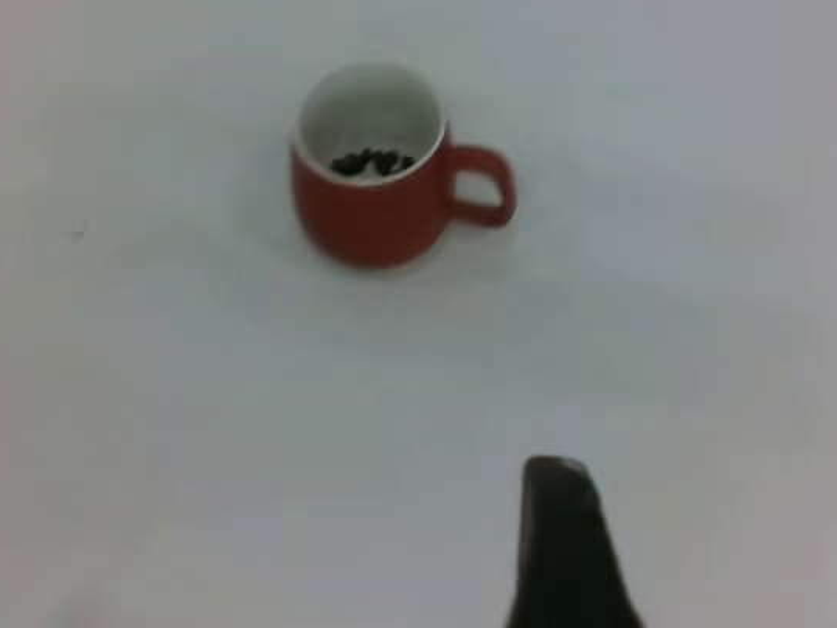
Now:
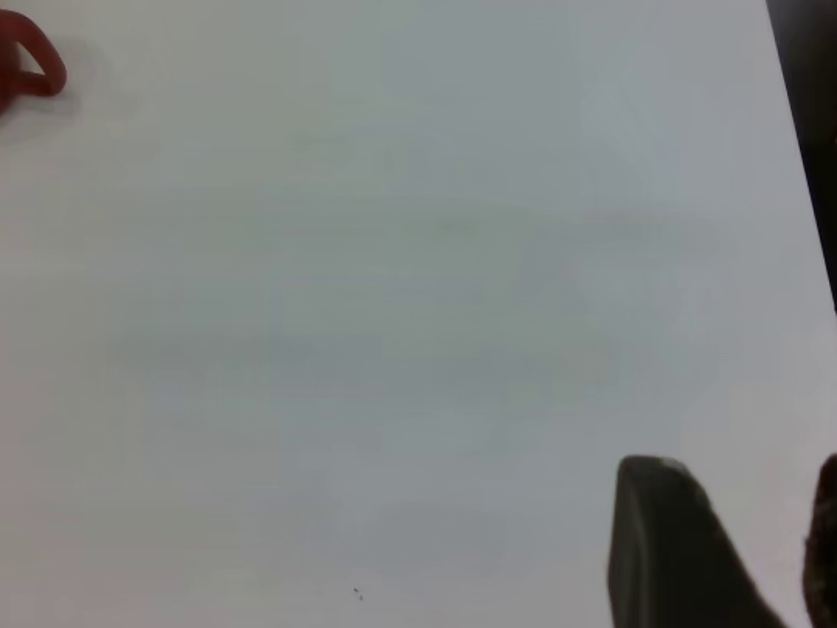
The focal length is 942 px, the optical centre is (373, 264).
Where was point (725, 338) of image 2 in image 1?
out of view
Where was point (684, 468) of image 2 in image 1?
on the gripper
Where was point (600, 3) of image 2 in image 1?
[801, 143]
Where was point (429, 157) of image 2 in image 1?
[584, 297]
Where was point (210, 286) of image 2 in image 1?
[332, 407]
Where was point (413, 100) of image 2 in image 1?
[576, 227]
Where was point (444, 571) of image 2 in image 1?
out of view
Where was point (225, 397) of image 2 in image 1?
[332, 537]
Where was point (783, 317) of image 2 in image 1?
out of view
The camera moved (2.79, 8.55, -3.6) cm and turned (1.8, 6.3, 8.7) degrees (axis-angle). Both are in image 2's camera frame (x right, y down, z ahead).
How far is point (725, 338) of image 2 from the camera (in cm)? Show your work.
In image 1: out of view, so can't triangulate
Depth by eye: about 50.6 cm
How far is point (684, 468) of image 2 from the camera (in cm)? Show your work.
In image 1: it moves with the camera, so can't triangulate
Depth by eye: about 47.2 cm
